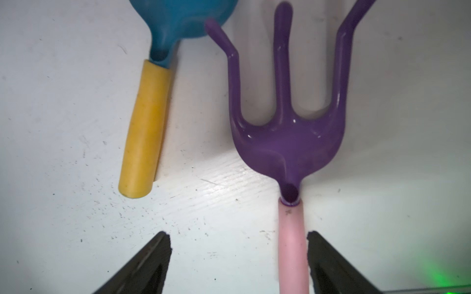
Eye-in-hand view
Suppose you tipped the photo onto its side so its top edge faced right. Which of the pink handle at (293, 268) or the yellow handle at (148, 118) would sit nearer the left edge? The pink handle.
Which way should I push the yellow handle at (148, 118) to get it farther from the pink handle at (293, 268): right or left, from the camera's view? Left.
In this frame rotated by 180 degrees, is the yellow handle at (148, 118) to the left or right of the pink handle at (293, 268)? Right.
